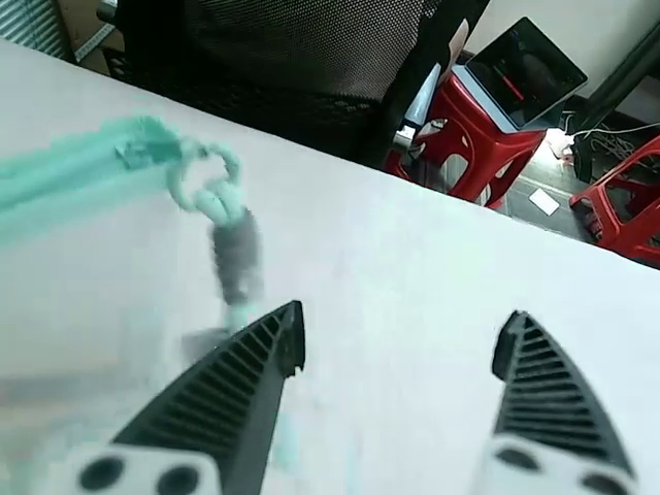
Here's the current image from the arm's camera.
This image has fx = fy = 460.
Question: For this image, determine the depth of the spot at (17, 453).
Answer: 11.3 inches

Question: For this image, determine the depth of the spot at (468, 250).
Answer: 18.9 inches

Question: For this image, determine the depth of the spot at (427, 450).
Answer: 13.9 inches

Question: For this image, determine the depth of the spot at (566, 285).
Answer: 19.2 inches

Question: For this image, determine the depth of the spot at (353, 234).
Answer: 17.8 inches

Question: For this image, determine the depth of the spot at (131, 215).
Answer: 15.8 inches

